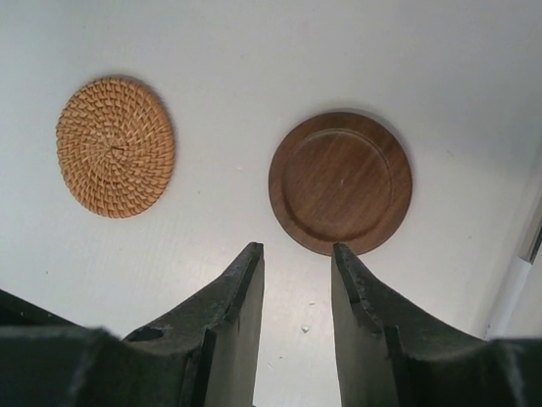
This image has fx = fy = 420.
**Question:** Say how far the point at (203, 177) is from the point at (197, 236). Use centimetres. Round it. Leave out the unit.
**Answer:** 4

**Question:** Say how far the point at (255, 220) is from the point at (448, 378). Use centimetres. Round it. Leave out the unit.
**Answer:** 24

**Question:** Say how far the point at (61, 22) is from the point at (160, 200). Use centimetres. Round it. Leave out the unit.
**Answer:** 15

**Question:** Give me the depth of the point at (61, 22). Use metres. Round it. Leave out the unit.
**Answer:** 0.32

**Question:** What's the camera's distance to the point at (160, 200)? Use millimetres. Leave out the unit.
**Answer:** 307

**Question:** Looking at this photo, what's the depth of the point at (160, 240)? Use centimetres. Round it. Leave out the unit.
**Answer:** 31

